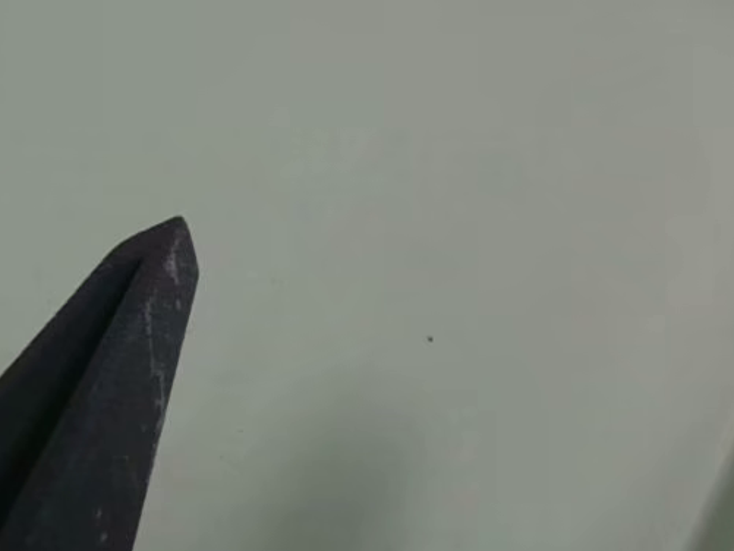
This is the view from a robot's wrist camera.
Query: What's the camera depth reading for the point at (157, 377), in m? Format: JSON
Result: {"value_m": 0.111}
Query: how far away is the point at (586, 25) from the camera in this shot
In m, please. Format: JSON
Result: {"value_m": 0.241}
Query: is the point at (438, 170) further away than 0.1m from cam
Format: JSON
Result: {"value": true}
